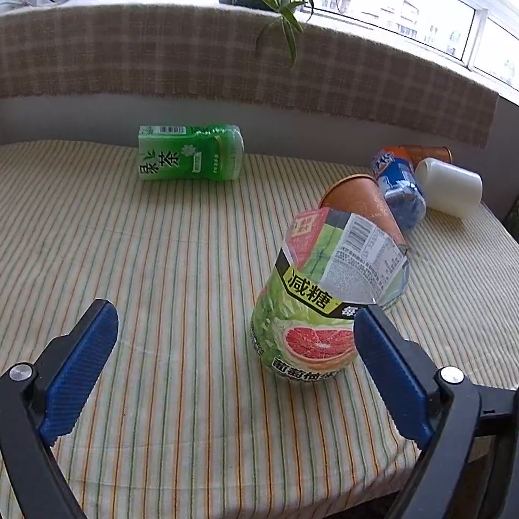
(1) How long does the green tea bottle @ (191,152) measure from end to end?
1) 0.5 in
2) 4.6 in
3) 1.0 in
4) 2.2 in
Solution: 2
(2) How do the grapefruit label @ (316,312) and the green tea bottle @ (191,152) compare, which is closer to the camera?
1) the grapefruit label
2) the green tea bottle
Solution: 1
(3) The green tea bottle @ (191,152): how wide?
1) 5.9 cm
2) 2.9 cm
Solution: 1
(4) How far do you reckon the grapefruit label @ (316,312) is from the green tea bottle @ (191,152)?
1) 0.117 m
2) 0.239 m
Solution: 2
